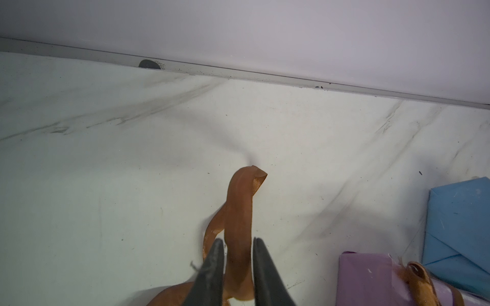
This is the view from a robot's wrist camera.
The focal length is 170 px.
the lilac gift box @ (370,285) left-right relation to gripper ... right
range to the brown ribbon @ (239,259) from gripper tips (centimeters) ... 1.3
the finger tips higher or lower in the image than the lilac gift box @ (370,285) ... higher
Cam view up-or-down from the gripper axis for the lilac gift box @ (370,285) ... down
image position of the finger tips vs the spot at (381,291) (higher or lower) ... higher
